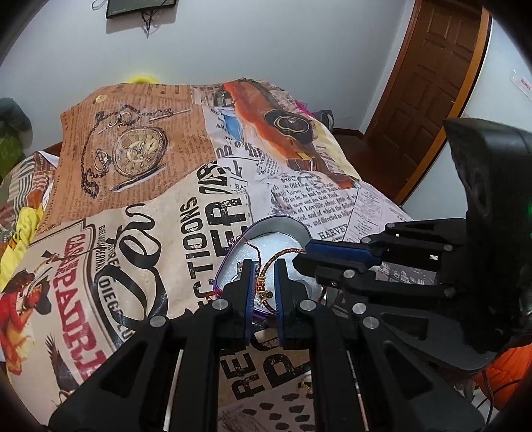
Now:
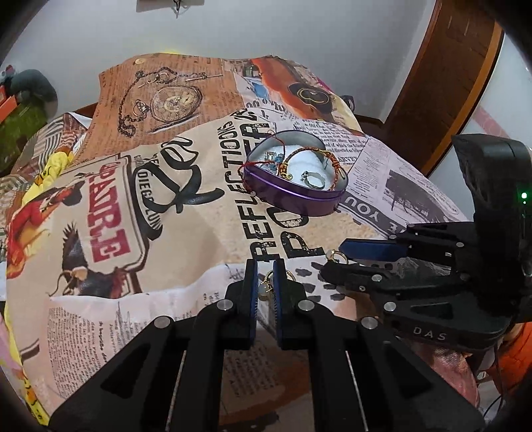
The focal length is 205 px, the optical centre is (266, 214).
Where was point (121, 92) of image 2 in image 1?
[82, 139]
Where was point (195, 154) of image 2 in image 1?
[158, 245]
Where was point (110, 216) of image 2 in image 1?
[84, 337]
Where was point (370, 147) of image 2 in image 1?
[361, 203]
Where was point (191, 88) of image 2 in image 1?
[155, 130]
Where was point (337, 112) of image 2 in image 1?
[319, 140]
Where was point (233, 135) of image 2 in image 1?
[198, 225]
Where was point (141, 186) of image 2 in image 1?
[106, 298]
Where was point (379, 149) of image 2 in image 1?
[370, 201]
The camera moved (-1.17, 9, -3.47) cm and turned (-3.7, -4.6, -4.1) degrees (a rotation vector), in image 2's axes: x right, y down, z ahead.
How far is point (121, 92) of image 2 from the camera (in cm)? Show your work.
Match in image 1: (82, 139)
Lens distortion: too large to triangulate
Estimated depth ≈ 34.9 cm
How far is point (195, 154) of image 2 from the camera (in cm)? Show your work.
Match in image 1: (158, 245)
Lens distortion: too large to triangulate
Estimated depth ≈ 24.1 cm
